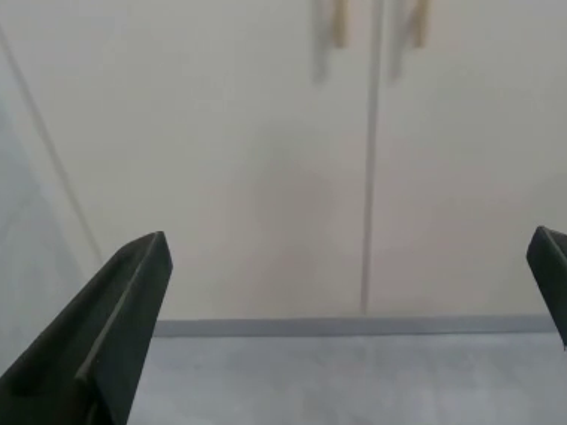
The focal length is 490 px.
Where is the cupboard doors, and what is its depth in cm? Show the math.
Position in the image: (214, 157)
Opposite edges: (58, 155), (363, 155)
Apparent span = 363 - 58 = 305 px
Actual span ~ 38.7 cm
Depth = focal length * actual span / apparent span = 490 * 38.7 / 305 = 62.2 cm
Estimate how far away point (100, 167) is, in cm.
62.5
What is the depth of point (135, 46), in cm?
52.1
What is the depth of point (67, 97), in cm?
56.0
